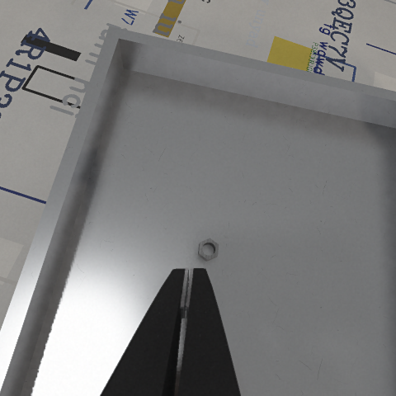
depth of the point at <242, 239> ... 7 inches
sensor-to-tray seen at <280, 212> distance ... 7 inches
camera-to-nut seen at <210, 244> distance ... 7 inches
which farther the point at <209, 95> or the point at <139, 198> ... the point at <209, 95>
the point at <51, 114> z-depth ... 7 inches
